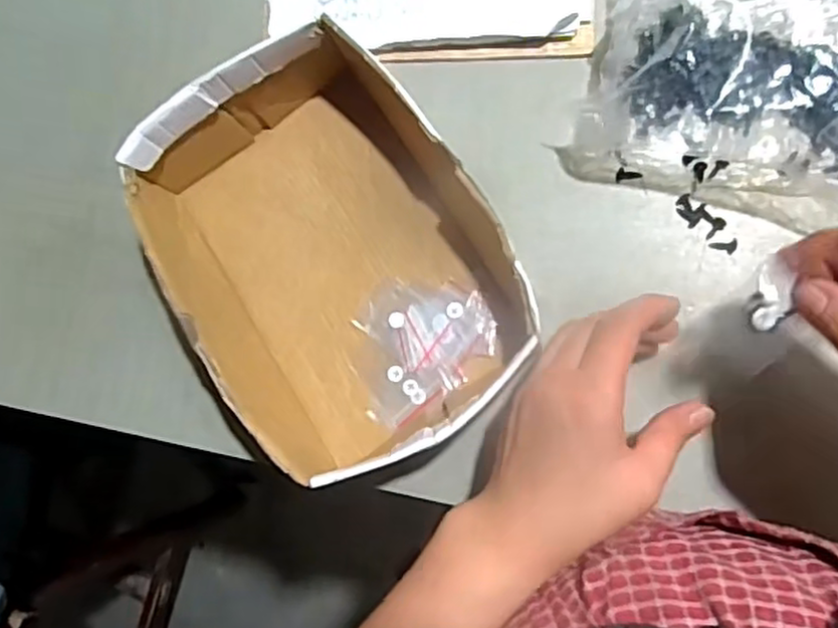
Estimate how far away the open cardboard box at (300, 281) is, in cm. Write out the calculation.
Endpoints: (214, 69), (440, 445)
Physical size ≈ 27.1 cm
Size in pixels = √((440 - 214)² + (445 - 69)²) = 439 px
Focal length ≈ 710 px
Depth = focal length · physical size / size in pixels = 710 · 27.1 / 439 = 43.8 cm
